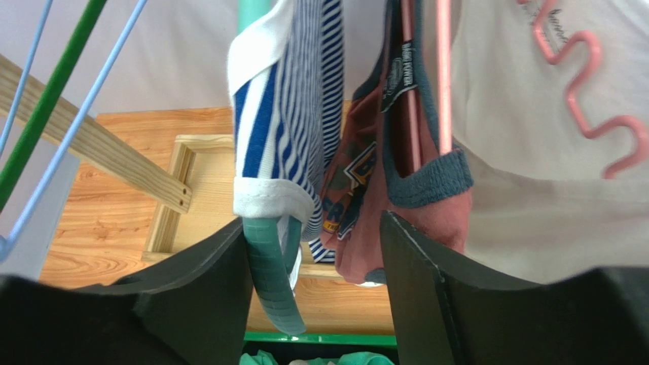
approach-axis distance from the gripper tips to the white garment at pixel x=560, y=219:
1 inch
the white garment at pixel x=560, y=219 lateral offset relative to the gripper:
6 inches to the right
